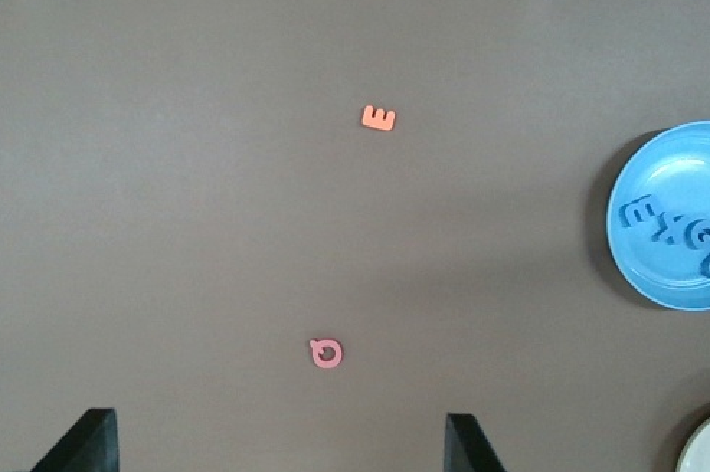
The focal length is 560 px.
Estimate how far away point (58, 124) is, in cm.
59.0
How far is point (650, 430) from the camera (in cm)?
62.6
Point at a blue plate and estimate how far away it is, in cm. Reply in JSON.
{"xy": [691, 200], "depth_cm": 59.3}
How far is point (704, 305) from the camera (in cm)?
59.1
